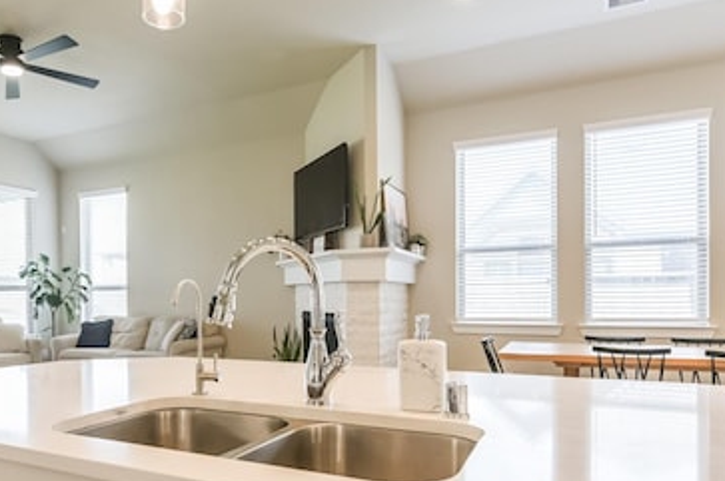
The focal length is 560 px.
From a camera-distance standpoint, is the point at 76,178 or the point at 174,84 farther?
the point at 76,178

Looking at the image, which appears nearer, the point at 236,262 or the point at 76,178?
the point at 236,262

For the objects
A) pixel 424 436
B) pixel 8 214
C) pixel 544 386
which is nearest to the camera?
pixel 424 436

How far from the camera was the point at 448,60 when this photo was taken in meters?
5.29

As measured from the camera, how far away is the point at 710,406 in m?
1.30

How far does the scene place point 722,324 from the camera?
16.3 ft

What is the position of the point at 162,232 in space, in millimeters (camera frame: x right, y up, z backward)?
(-2516, 95, -6747)

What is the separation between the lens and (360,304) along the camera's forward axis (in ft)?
15.1

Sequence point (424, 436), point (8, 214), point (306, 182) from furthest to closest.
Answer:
point (8, 214) > point (306, 182) > point (424, 436)

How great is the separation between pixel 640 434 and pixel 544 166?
4.71 meters

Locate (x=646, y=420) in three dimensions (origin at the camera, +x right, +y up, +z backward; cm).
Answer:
(54, -36, -116)

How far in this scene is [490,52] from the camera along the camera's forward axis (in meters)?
5.20

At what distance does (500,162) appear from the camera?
5619 mm

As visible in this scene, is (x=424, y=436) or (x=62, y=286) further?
(x=62, y=286)

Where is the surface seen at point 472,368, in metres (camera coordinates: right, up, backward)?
(0.99, -1.22, -5.39)

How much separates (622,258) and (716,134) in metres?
1.17

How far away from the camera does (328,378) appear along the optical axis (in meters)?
1.24

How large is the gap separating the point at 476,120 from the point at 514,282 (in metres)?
1.57

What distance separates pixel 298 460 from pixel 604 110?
16.3ft

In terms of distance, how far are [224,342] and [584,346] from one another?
3662mm

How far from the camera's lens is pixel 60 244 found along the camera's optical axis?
7347mm

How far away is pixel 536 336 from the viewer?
5.37 meters

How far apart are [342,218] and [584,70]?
244 centimetres
